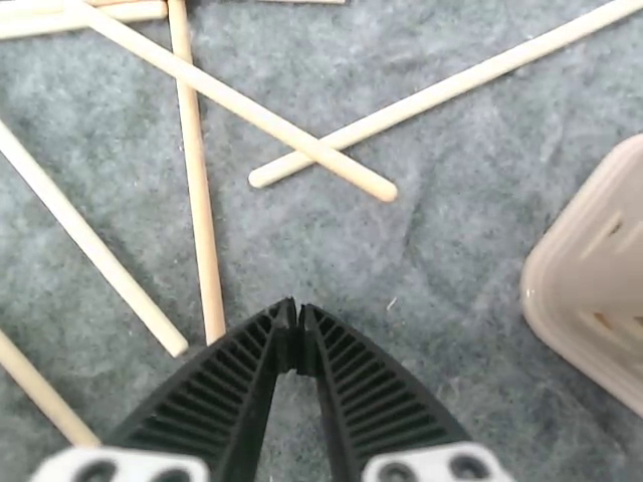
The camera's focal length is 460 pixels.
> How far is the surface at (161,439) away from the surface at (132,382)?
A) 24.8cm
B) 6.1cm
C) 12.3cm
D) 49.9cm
B)
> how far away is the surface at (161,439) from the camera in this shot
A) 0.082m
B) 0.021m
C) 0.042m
A)
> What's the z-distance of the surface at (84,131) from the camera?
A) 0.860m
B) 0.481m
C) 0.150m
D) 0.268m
C)
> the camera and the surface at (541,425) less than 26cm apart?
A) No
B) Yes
B)
